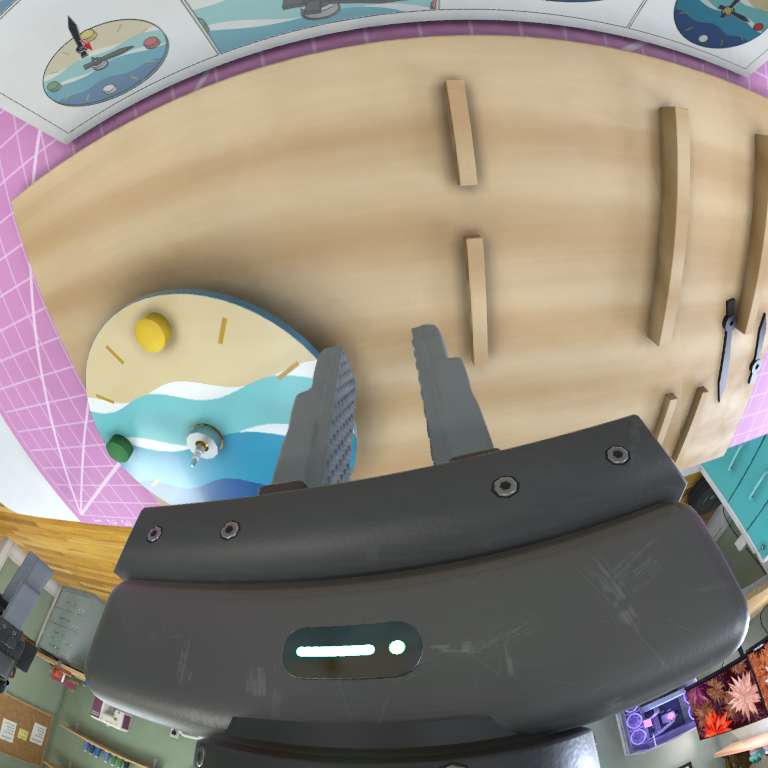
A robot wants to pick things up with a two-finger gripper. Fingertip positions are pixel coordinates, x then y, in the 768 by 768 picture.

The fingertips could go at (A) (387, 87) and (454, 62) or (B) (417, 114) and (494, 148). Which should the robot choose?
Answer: B

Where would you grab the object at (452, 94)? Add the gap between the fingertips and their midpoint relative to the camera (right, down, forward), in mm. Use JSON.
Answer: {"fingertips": [[424, 135], [492, 131]], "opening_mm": 31, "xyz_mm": [34, -112, 141]}

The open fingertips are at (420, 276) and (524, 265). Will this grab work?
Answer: Yes

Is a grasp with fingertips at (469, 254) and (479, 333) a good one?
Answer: No

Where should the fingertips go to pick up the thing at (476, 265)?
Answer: [[446, 304], [504, 297]]

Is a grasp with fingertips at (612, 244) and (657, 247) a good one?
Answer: No

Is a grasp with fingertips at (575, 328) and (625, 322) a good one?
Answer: No

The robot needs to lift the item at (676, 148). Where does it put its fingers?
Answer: [[632, 242], [698, 248]]

